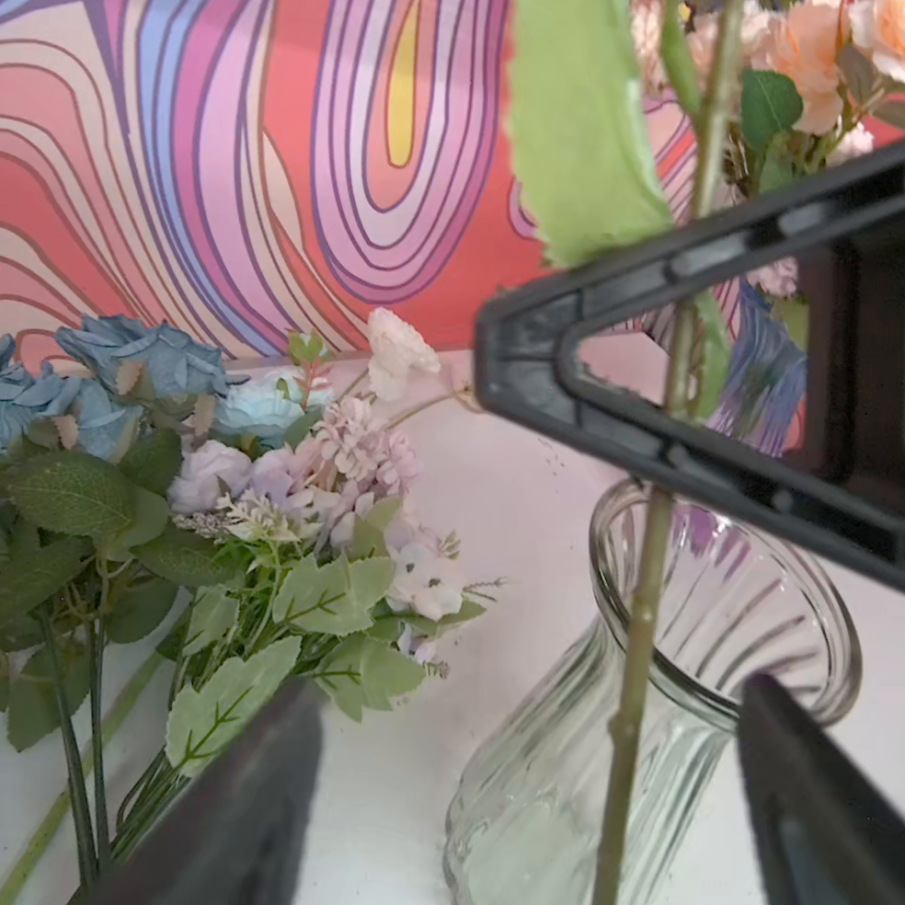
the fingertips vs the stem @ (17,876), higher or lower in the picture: higher
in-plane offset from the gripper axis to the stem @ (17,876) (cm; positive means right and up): [-21.2, -20.6]
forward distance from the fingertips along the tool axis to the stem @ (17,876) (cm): 8.2
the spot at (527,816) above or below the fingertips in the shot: below
